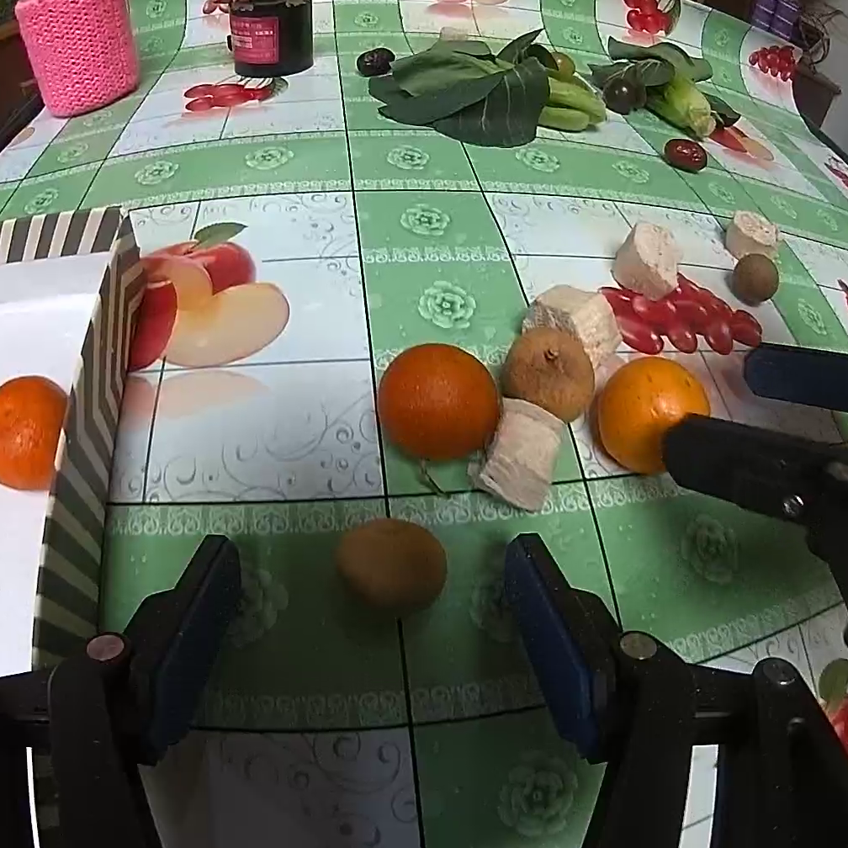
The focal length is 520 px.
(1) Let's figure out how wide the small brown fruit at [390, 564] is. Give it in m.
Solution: Just about 0.025 m.
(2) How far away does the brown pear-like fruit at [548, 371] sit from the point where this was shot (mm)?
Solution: The camera is 134 mm from the brown pear-like fruit at [548, 371].
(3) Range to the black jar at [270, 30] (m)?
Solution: The depth is 0.266 m.
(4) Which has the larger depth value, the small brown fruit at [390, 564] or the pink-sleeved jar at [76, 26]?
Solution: Farther: the pink-sleeved jar
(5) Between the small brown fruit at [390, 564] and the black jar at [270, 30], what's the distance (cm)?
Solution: roughly 32.7 cm
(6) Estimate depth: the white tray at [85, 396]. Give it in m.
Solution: It's about 0.115 m away.
